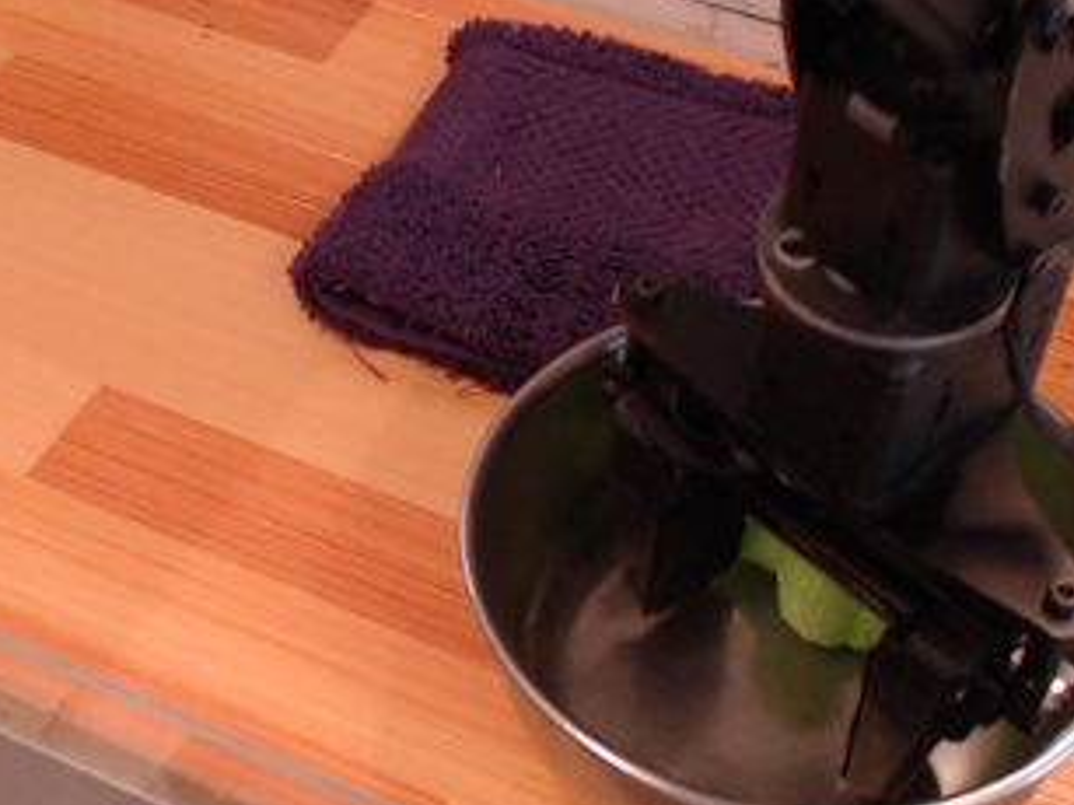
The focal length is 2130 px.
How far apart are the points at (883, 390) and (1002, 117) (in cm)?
5.0
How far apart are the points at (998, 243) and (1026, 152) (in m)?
0.02
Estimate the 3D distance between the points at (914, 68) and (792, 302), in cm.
4.0
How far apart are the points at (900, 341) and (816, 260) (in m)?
0.02
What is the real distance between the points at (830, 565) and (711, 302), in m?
0.05
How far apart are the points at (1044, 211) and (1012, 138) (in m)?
0.02
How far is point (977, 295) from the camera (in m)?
0.33
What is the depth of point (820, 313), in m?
0.32
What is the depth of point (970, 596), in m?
0.34
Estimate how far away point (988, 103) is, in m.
0.30
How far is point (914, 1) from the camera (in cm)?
25.7
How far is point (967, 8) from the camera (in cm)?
26.6
